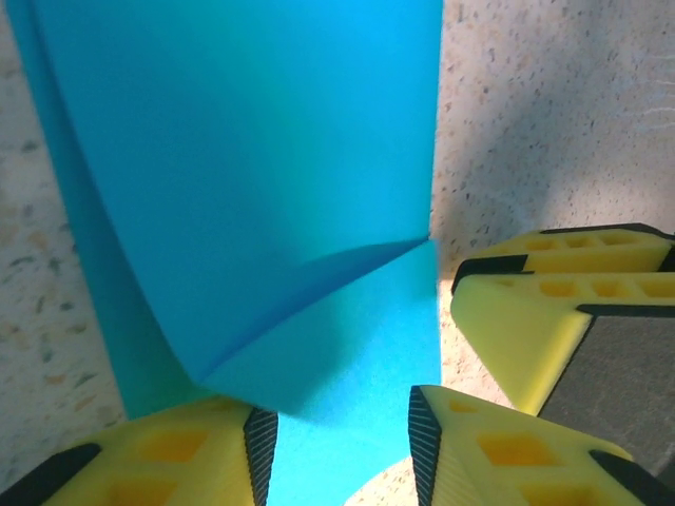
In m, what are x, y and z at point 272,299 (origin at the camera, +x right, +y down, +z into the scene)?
(-0.015, 0.011, 0.098)

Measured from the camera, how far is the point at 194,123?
0.074m

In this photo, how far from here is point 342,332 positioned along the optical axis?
4.63 inches

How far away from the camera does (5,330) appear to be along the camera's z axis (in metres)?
0.063

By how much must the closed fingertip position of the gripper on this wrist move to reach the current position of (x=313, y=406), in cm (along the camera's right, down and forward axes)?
(-0.8, 1.0, 2.5)

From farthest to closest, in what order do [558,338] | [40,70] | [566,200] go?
[566,200], [558,338], [40,70]

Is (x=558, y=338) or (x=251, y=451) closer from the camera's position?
(x=251, y=451)

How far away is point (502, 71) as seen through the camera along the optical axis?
0.138 metres

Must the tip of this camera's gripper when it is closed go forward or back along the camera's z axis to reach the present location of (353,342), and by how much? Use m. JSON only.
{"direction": "forward", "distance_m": 0.030}

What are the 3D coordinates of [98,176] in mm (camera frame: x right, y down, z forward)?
(-39, -12, 66)

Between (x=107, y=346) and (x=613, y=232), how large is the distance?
153 millimetres

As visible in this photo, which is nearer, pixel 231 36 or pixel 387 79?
pixel 231 36

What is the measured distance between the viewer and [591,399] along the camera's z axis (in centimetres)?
10.2

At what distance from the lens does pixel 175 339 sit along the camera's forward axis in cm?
8.3

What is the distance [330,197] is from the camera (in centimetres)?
10.1

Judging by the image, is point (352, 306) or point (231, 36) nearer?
point (231, 36)

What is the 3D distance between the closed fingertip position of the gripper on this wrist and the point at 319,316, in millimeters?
24

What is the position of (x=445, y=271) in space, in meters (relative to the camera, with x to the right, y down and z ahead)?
(0.039, 0.007, 0.149)

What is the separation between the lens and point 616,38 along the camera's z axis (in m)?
0.197

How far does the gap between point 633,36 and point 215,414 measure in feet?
0.869

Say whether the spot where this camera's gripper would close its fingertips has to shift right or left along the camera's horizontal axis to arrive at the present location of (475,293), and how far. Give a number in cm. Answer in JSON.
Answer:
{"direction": "right", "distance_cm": 4.0}

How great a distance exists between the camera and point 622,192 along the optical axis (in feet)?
0.924

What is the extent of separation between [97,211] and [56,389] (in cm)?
3.2

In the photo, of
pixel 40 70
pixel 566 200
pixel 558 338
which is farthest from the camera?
pixel 566 200

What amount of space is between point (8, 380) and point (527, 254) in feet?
0.442

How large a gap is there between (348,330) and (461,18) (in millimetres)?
95

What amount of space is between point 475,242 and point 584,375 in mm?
67
